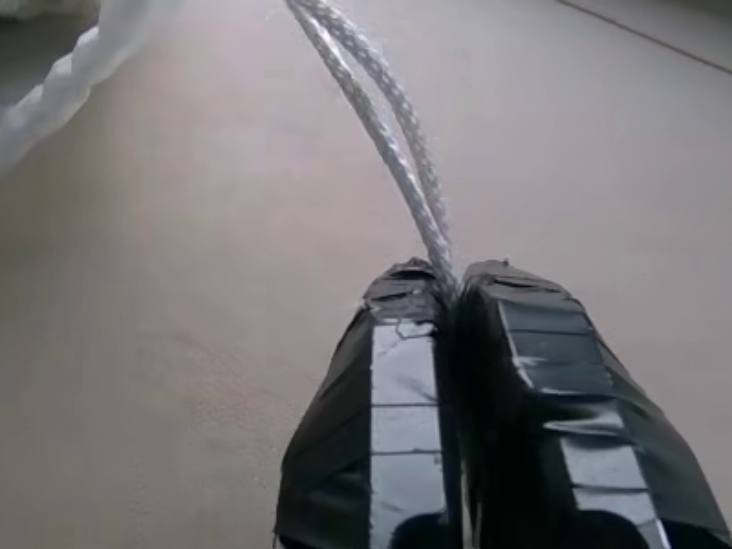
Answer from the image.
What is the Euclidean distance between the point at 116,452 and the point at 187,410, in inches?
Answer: roughly 0.5 in
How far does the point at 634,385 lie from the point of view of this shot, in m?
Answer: roughly 0.069 m
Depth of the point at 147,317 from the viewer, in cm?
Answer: roughly 12.2 cm
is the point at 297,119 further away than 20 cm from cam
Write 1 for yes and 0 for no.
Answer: 0
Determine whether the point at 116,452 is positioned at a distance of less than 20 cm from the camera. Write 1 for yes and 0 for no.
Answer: 1
